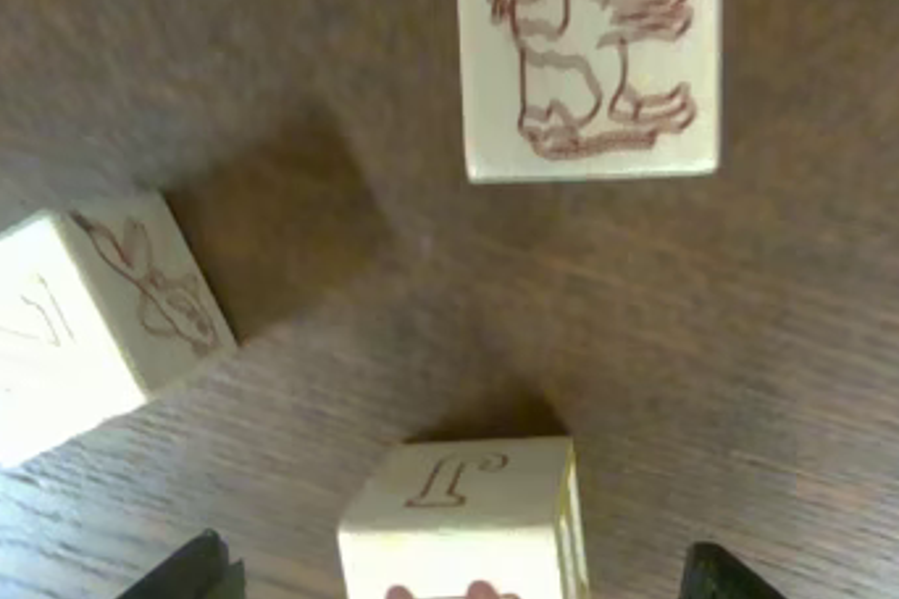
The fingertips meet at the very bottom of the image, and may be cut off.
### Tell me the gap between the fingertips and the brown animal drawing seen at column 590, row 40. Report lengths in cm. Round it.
6 cm

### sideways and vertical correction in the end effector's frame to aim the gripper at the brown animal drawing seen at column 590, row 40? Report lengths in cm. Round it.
right 2 cm; up 5 cm

